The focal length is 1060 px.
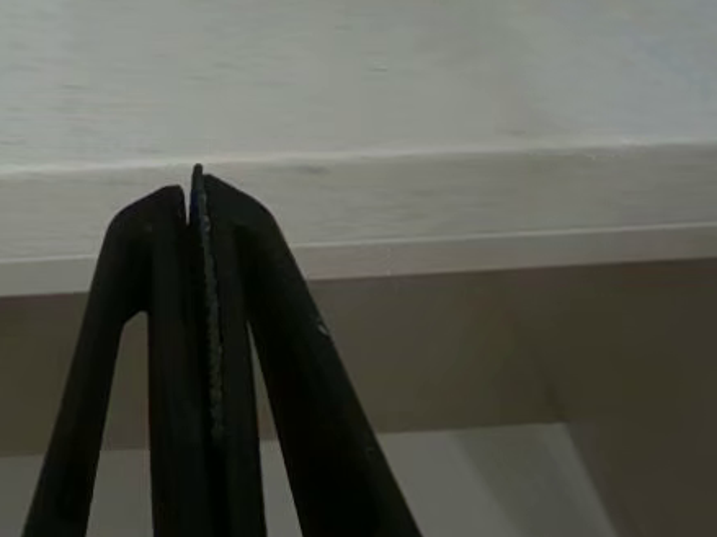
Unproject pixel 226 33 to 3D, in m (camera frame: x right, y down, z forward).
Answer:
(-0.050, -0.088, 0.397)

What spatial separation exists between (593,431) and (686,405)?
111mm

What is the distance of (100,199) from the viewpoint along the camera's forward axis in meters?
0.339

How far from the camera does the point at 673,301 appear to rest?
2.200 feet

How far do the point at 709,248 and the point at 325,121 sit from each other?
6.30 inches

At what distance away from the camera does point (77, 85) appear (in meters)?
0.359

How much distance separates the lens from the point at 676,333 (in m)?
0.666

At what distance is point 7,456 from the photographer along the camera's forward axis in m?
0.671

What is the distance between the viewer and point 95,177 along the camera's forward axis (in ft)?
1.092

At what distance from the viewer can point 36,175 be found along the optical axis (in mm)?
327

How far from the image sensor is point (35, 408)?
0.703 metres

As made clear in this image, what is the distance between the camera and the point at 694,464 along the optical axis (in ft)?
2.146

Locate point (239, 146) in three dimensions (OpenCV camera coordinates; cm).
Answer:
(-4.0, -4.0, 35.0)

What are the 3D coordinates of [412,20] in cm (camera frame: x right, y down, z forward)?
(1.9, -9.5, 42.1)
